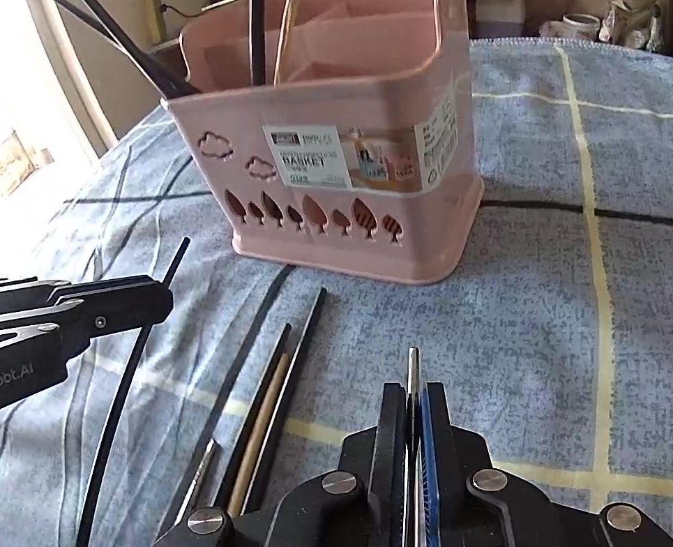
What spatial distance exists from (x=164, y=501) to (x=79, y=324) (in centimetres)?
9.1

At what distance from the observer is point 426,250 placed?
0.207 m

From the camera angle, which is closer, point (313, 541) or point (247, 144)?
point (313, 541)

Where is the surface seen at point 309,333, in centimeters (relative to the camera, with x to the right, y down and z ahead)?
(-1.3, 2.9, 20.9)

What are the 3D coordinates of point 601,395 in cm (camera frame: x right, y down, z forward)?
(10.6, 4.9, 14.4)

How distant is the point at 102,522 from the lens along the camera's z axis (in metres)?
0.166

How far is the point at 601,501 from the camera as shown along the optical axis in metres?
0.117

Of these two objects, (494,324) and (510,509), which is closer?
(510,509)

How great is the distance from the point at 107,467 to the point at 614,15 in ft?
4.958

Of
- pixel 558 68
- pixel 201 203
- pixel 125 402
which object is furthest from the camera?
pixel 558 68

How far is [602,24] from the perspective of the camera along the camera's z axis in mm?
1025

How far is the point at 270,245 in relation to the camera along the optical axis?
256mm

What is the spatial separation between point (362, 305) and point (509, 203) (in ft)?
0.355

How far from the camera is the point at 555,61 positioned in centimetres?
36.2

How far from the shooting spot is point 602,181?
0.228 m

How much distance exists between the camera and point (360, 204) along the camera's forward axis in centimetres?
20.0

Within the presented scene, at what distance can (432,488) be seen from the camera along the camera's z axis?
3.02 inches

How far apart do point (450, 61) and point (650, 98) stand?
0.912ft

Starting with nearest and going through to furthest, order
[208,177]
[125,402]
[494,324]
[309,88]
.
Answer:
[309,88]
[494,324]
[125,402]
[208,177]

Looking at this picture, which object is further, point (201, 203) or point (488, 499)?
point (201, 203)

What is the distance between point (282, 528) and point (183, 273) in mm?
228

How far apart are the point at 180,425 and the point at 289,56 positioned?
19.2 centimetres

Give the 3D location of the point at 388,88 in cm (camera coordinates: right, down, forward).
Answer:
(1.7, -6.6, 14.4)
